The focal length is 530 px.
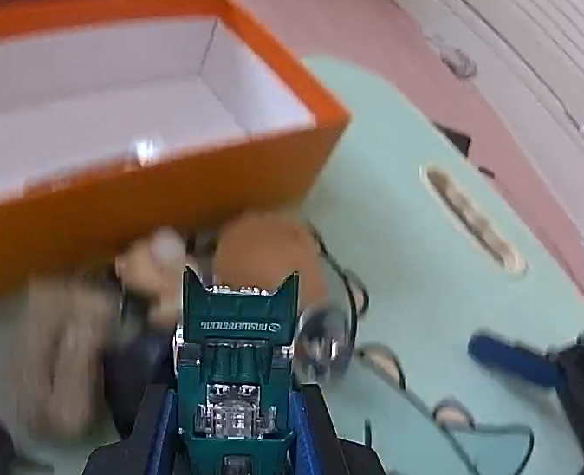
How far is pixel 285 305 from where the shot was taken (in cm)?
11.4

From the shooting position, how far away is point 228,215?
0.814ft

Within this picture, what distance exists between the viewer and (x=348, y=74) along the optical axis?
0.423m

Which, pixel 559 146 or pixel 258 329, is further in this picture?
pixel 559 146

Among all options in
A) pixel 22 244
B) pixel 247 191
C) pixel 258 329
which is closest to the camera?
pixel 258 329

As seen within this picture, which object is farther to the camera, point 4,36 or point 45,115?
point 45,115

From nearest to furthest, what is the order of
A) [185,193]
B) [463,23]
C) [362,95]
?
[185,193] < [362,95] < [463,23]

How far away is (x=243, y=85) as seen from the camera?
31.1cm

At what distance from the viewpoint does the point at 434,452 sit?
0.755 feet

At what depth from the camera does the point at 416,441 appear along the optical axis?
231 millimetres

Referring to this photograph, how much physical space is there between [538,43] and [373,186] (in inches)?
26.68

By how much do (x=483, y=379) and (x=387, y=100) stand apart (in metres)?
0.239

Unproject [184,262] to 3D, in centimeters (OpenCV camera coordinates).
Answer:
(-4.3, 1.0, 21.2)

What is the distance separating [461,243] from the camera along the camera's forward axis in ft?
1.103

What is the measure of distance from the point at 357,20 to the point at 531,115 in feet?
1.129

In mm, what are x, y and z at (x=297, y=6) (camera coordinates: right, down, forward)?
(17, -376, 814)

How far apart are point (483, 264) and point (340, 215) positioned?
0.339 feet

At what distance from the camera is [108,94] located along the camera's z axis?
0.960 feet

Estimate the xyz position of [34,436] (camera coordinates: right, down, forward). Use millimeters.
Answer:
(-93, 73, 169)

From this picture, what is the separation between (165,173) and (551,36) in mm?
837

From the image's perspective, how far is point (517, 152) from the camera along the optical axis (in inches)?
32.78

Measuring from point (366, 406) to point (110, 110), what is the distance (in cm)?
20.9

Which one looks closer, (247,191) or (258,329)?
(258,329)
